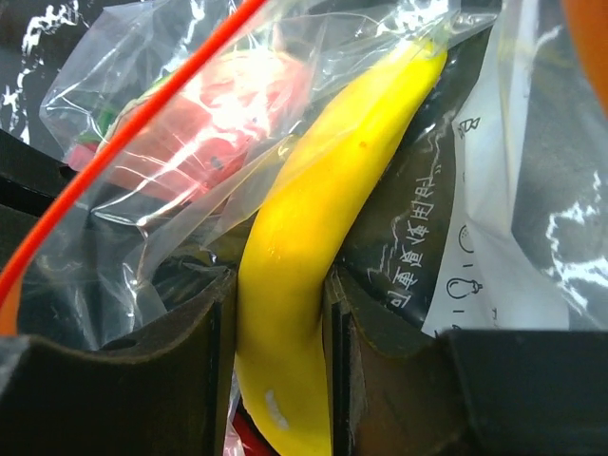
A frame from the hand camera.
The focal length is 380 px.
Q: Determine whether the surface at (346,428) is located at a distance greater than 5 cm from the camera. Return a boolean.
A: True
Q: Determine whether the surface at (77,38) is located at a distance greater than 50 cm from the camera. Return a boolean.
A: False
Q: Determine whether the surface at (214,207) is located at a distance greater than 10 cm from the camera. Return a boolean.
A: True
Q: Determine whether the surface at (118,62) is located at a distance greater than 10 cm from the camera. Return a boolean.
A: True
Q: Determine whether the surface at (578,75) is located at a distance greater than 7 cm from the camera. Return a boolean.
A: True
